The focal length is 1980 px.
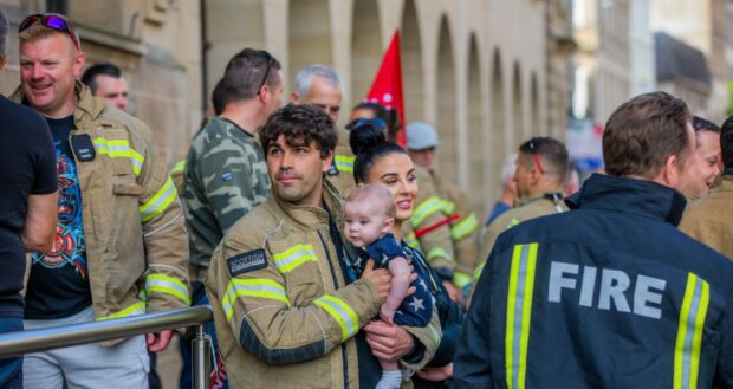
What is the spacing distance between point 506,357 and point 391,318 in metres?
1.22

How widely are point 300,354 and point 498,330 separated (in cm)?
94

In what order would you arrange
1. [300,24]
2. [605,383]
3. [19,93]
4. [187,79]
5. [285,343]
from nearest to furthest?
1. [605,383]
2. [285,343]
3. [19,93]
4. [187,79]
5. [300,24]

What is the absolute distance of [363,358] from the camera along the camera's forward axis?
6544mm

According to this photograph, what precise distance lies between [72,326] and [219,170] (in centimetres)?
257

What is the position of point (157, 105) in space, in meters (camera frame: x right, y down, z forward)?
(-1.53, -0.65, 14.51)

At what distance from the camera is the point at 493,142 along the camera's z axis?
129 feet

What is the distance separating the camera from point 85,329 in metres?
5.82

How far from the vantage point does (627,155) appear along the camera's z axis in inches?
211

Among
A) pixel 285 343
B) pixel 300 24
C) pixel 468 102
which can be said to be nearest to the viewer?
pixel 285 343

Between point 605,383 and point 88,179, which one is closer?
point 605,383

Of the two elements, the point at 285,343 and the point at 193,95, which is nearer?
the point at 285,343

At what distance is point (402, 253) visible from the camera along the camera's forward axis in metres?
6.80

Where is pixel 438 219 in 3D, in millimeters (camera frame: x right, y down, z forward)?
(392, 136, 10838)

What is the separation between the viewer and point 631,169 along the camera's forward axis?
534 cm

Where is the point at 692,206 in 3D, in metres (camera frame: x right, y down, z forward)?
(1.15, 0.04, 6.96)

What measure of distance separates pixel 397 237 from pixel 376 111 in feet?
10.4

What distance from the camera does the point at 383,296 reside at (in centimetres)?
651

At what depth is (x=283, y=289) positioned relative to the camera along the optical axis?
6338 mm

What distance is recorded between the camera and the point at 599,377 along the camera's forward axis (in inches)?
203

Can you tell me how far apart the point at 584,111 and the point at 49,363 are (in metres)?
65.6

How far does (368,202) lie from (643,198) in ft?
5.55
